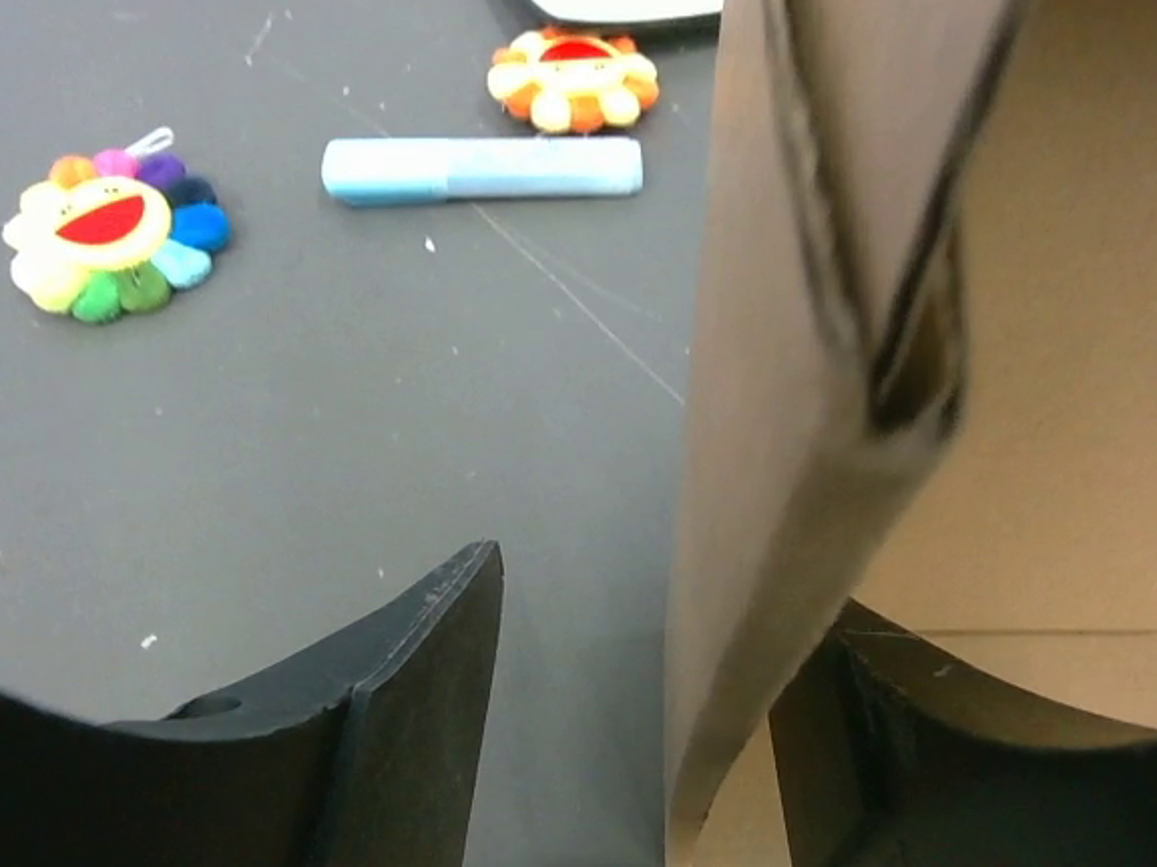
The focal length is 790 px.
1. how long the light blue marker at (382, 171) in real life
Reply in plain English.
Along its longest axis, the light blue marker at (382, 171) measures 11.7 centimetres.
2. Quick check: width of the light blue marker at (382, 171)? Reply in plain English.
The physical width of the light blue marker at (382, 171) comes out to 2.2 centimetres.
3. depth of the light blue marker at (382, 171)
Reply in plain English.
Along the camera's viewing axis, the light blue marker at (382, 171) is 28.5 centimetres out.
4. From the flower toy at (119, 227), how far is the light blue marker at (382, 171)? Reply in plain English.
The real-world distance between the flower toy at (119, 227) and the light blue marker at (382, 171) is approximately 9.2 centimetres.
